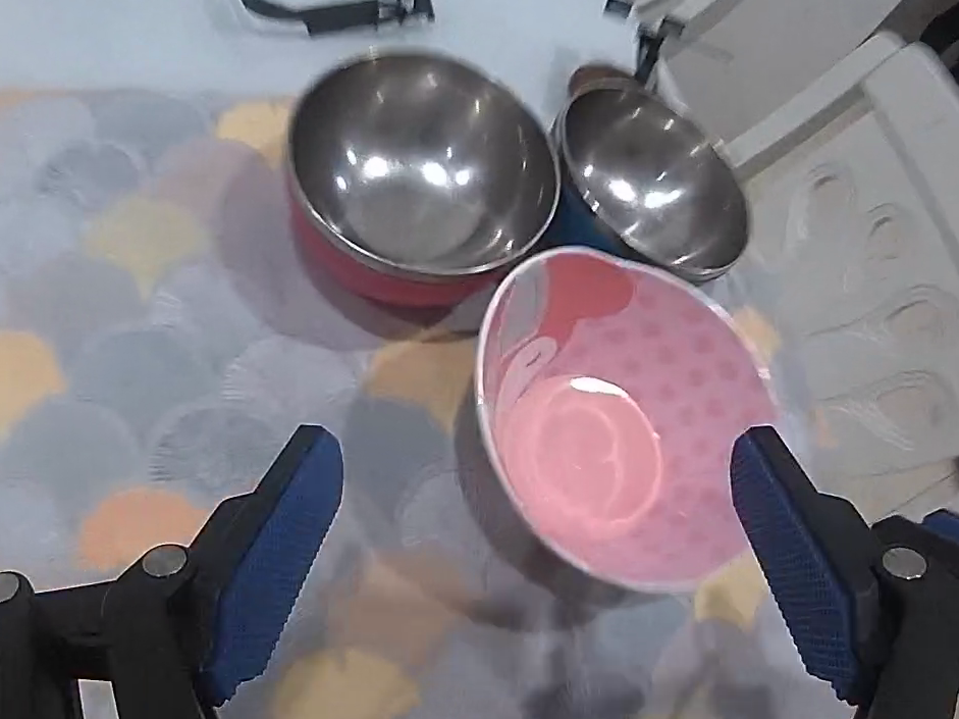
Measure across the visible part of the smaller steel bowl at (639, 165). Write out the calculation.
Actual size: about 11.8 cm
Edge pixels: (571, 99), (734, 262)
Size in the image = sqrt((734 - 571)^2 + (262 - 99)^2) = 231 px
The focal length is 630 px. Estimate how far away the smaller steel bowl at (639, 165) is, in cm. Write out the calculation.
Depth = focal length * actual size / size in the image = 630 * 11.8 / 231 = 32.2 cm
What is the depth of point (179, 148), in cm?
27.1
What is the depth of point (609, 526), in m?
0.266
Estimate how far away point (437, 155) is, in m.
0.294
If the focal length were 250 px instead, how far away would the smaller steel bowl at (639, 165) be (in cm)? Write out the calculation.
Depth = focal length * actual size / size in the image = 250 * 11.8 / 231 = 12.8 cm
